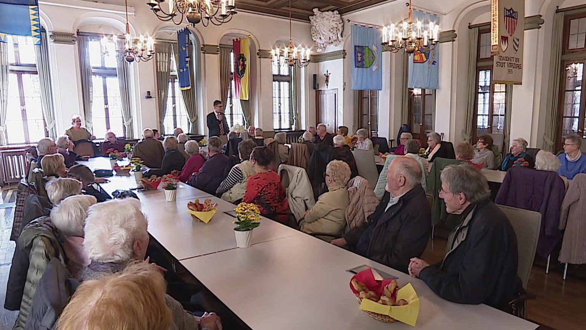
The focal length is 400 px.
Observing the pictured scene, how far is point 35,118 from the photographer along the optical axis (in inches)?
374

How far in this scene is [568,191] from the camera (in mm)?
3361

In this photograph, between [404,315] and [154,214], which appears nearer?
[404,315]

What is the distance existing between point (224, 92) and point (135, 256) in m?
9.75

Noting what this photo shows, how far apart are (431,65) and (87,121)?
7.90 meters

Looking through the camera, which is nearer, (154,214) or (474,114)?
(154,214)

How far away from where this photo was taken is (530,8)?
7.37 meters

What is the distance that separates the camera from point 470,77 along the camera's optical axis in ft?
28.8

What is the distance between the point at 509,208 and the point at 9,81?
33.9 feet

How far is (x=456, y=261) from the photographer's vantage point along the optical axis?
1.93 m

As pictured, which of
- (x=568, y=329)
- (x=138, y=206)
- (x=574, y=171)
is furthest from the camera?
(x=574, y=171)

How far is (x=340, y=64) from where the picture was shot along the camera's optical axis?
11619 mm

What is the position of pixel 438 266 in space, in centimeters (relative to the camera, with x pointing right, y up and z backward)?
(78, -54, -208)

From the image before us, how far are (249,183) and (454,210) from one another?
81.2 inches

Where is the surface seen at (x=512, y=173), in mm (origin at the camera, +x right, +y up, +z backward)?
(2111, -84, -3743)

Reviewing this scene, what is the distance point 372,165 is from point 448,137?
165 inches

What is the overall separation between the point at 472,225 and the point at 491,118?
7573mm

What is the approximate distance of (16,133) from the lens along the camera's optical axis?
30.6 feet

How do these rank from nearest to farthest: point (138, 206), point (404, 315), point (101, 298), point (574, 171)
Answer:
point (101, 298)
point (404, 315)
point (138, 206)
point (574, 171)

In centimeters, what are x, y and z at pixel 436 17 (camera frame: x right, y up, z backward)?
(318, 325, -878)

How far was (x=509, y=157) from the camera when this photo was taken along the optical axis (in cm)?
567

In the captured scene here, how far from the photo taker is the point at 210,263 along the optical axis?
224 centimetres

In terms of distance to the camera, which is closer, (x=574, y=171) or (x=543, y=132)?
(x=574, y=171)
